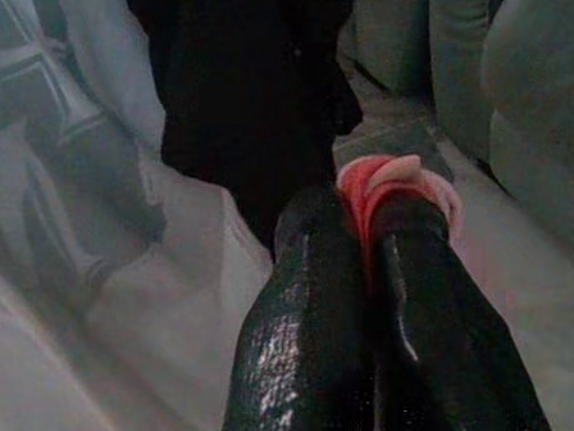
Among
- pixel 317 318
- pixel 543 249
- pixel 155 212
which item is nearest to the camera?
pixel 317 318

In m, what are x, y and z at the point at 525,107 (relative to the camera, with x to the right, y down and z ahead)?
(0.296, -0.133, 0.619)

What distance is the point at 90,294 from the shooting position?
390 millimetres

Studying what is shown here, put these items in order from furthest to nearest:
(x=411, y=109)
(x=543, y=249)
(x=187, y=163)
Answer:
(x=411, y=109), (x=543, y=249), (x=187, y=163)

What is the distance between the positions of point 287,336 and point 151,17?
1.198ft

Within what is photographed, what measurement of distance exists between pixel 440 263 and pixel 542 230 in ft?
2.830

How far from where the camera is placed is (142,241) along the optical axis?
0.440 metres

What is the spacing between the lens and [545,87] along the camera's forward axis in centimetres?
57.6

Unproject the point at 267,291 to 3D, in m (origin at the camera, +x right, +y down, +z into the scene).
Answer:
(-0.003, 0.010, 0.070)

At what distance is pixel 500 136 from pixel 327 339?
2.535 feet

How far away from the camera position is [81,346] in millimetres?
378

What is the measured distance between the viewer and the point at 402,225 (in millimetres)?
74

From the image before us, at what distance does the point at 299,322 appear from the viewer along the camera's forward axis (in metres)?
0.062

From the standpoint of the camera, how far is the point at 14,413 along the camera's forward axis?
364 millimetres

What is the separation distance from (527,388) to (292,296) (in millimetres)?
30

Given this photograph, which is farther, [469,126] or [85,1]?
[469,126]

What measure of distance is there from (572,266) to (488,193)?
0.181 meters

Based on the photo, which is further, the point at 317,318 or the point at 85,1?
the point at 85,1

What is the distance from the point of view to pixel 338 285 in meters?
0.067

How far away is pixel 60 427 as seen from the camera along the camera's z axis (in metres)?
0.392

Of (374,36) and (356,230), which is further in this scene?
(374,36)

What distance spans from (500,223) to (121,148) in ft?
2.217

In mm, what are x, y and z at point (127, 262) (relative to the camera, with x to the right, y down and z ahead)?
(-126, 37, 427)
